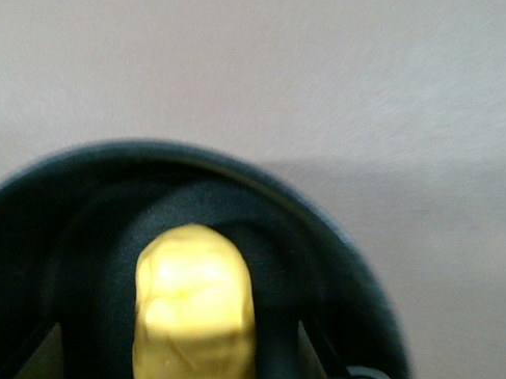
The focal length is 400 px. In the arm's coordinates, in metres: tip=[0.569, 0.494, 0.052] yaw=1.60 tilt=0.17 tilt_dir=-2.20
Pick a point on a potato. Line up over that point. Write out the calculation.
Potato: pixel (192, 321)
Going straight down, the gripper lands at: (180, 328)
Gap right in the picture ≈ 0.007 m
Gap up in the picture ≈ 0.008 m
Picture right, in the arm's axes = (cos(yaw), sin(yaw)) = (cos(1.60), sin(1.60)) = (-0.029, 1.000)
Picture up, in the arm's axes = (-sin(yaw), cos(yaw)) = (-1.000, -0.029)
Move = gap right · picture right + gap up · picture up = 0.007 · (-0.029, 1.000) + 0.008 · (-1.000, -0.029) = (-0.008, 0.007) m
Target = tip + move = (0.569, 0.494) + (-0.008, 0.007) = (0.561, 0.501) m
Distance to move = √((-0.008)² + 0.007²) = 0.011 m
Already lined up (within 0.02 m)? 0.011 < 0.02, so yes
